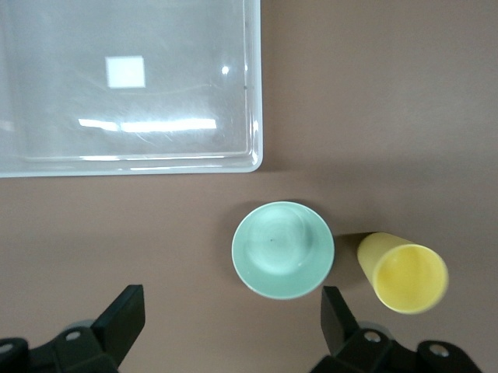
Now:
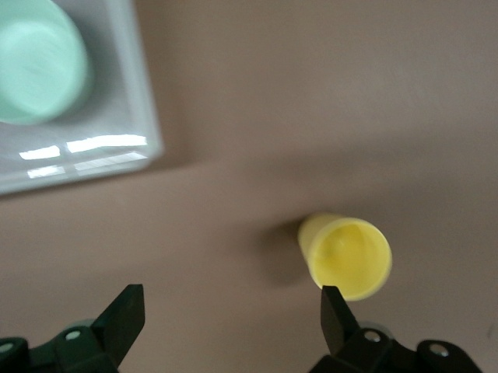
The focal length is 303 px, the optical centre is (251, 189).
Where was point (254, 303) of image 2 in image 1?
[307, 298]
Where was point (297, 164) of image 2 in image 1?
[367, 183]
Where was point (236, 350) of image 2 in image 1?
[284, 335]
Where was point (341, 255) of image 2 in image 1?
[393, 270]
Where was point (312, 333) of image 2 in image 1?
hidden
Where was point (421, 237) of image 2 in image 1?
[468, 267]
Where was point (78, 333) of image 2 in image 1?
on the gripper
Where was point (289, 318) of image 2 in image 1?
hidden
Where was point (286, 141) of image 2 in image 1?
[361, 162]
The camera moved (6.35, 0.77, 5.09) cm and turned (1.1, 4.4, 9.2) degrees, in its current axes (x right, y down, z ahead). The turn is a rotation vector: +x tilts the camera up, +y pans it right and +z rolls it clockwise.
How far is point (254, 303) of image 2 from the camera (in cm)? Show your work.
Match in image 1: (307, 298)
Lens distortion: small
With the camera's turn undone = (307, 298) rotated by (-1.1, -4.4, -9.2) degrees = (301, 295)
Shift in x = 301 - 254 = 47 px
Pixels from centre = 301 - 251 = 50 px
Depth = (focal length * move right - pixels from centre * move ahead) / shift = (303 * 6.35 - 50 * 5.09) / 47 = (1924.05 - 254.5) / 47 = 1669.55 / 47 = 35.5 cm
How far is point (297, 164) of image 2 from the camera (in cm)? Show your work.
Match in image 1: (367, 183)
Lens distortion: small
With the camera's turn undone = (367, 183) rotated by (-1.1, -4.4, -9.2) degrees = (339, 173)
Shift in x = 339 - 297 = 42 px
Pixels from centre = 339 - 251 = 88 px
Depth = (focal length * move right - pixels from centre * move ahead) / shift = (303 * 6.35 - 88 * 5.09) / 42 = (1924.05 - 447.92) / 42 = 1476.13 / 42 = 35.1 cm
